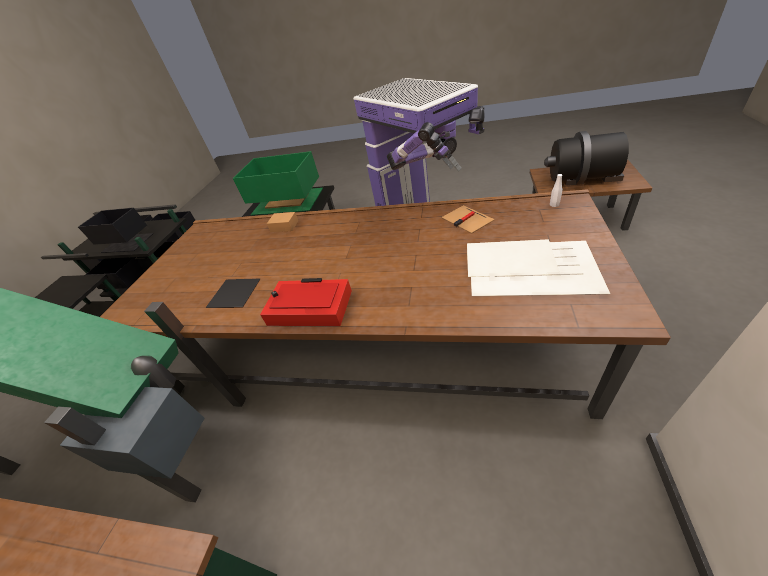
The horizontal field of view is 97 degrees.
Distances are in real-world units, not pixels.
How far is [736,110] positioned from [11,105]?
8352 mm

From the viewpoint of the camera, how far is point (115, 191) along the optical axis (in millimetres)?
4284

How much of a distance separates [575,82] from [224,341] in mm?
6886

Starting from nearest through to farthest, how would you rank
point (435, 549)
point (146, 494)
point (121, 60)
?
point (435, 549) < point (146, 494) < point (121, 60)

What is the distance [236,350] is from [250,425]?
75.0cm

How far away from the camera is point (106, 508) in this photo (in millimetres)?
2049

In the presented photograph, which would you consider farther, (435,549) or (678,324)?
(678,324)

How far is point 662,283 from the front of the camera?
2563 millimetres

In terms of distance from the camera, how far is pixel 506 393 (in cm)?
187.4

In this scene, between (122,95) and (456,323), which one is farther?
(122,95)

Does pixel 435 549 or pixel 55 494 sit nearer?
pixel 435 549

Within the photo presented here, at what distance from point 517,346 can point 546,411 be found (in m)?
0.489

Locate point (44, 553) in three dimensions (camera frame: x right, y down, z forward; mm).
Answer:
(-1278, 1000, 1273)

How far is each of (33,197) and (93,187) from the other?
0.640 metres

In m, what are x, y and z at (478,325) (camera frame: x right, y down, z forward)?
(0.438, 0.174, 1.566)

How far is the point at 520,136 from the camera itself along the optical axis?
5.018m

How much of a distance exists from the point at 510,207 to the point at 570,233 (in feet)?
1.443

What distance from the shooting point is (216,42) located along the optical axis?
6.322 m

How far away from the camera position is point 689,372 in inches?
80.19

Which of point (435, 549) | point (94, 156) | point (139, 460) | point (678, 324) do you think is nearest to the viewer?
point (139, 460)

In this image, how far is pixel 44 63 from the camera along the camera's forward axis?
11.743ft

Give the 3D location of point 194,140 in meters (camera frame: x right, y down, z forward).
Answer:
(-3.123, -2.431, 5.571)

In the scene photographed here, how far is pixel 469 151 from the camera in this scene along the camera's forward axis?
494.3cm
